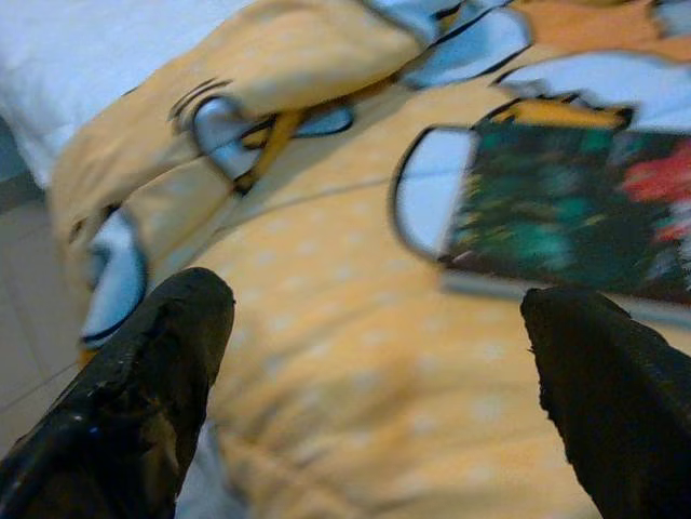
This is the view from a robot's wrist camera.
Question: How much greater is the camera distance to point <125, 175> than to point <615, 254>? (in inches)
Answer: 2.5 inches

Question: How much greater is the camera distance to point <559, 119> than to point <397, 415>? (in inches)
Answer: 4.1 inches

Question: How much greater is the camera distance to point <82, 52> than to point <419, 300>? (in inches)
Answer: 13.8 inches

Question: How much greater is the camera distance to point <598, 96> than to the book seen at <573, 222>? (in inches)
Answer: 3.0 inches

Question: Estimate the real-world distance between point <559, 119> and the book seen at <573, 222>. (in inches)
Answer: 4.0 inches

